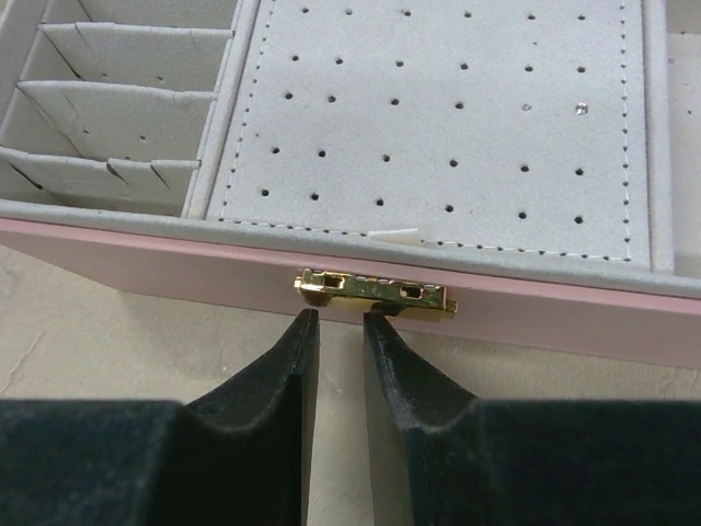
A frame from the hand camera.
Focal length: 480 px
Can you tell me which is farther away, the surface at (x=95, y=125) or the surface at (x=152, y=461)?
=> It would be the surface at (x=95, y=125).
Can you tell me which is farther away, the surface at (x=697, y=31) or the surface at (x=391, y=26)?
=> It would be the surface at (x=697, y=31).
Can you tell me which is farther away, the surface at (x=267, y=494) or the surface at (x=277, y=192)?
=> It would be the surface at (x=277, y=192).
